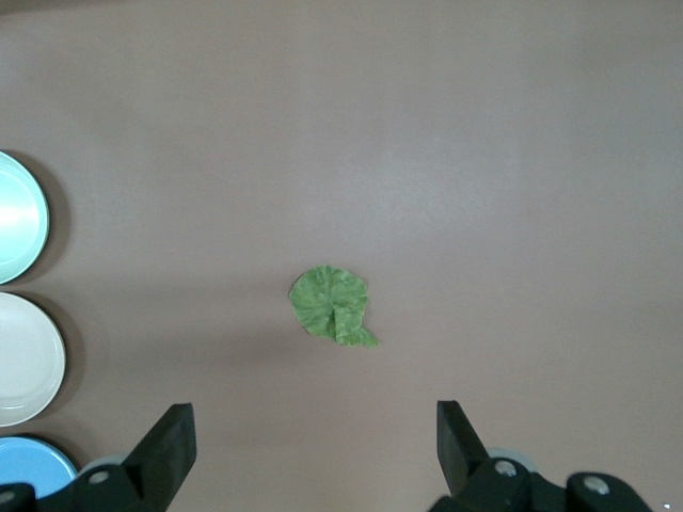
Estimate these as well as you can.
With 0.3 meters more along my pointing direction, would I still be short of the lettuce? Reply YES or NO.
YES
